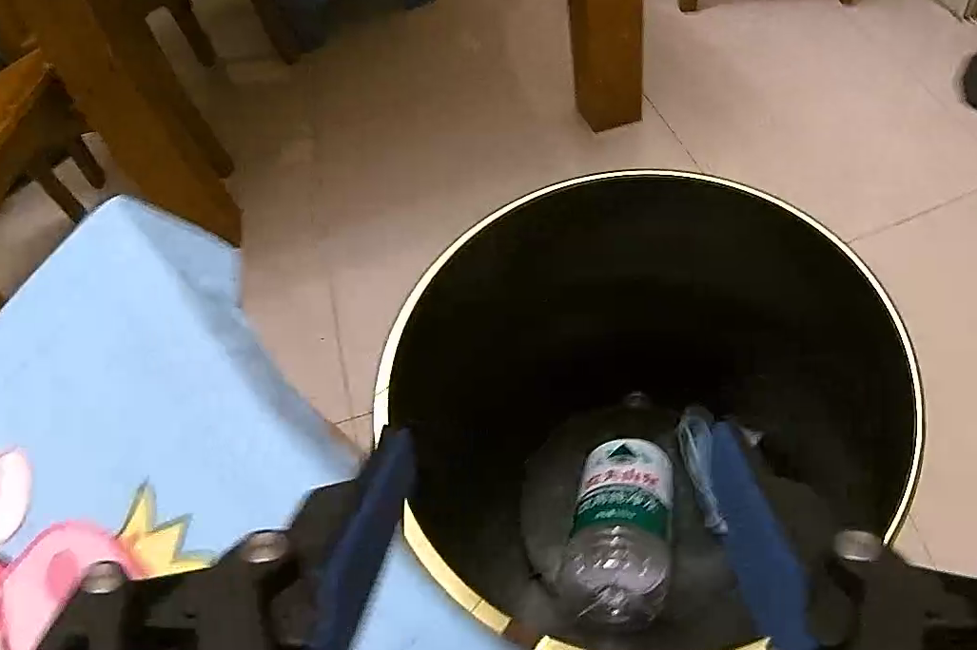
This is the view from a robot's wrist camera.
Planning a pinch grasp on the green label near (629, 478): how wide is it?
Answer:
roughly 0.054 m
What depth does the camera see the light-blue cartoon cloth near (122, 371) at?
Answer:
Somewhere near 0.215 m.
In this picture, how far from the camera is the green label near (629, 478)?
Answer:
It's about 0.327 m away.
